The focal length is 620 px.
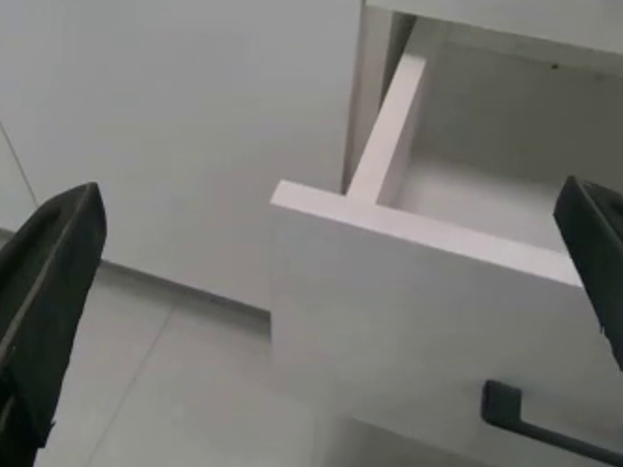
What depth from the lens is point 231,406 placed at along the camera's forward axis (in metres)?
0.719

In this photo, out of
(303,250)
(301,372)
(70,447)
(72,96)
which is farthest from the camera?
(70,447)

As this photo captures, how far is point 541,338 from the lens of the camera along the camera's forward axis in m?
0.303

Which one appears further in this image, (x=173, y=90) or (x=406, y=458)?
(x=406, y=458)

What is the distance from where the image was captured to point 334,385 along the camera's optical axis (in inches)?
15.63

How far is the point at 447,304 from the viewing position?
0.306m

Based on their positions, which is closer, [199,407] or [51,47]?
[51,47]

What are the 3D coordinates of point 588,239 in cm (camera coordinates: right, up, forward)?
(5.4, -0.1, 12.2)

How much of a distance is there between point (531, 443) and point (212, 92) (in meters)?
0.331

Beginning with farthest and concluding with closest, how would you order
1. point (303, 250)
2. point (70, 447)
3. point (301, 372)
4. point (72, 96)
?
1. point (70, 447)
2. point (72, 96)
3. point (301, 372)
4. point (303, 250)

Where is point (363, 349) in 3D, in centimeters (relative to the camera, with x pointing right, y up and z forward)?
(2.9, -6.7, 35.9)

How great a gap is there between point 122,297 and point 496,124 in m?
0.504

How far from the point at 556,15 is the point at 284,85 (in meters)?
0.188

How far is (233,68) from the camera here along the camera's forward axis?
0.457 meters

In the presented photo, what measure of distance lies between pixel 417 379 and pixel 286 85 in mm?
229

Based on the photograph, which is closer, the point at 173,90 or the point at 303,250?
the point at 303,250

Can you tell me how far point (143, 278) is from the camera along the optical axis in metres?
0.814

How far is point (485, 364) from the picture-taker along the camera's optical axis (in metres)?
0.332

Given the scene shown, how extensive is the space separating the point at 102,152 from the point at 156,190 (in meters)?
0.061

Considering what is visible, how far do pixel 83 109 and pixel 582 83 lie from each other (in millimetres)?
481

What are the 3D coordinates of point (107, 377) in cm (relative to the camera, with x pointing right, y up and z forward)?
(-24.3, -17.2, 73.0)

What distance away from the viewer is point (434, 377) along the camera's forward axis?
0.356m

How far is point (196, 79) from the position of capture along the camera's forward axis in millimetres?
475
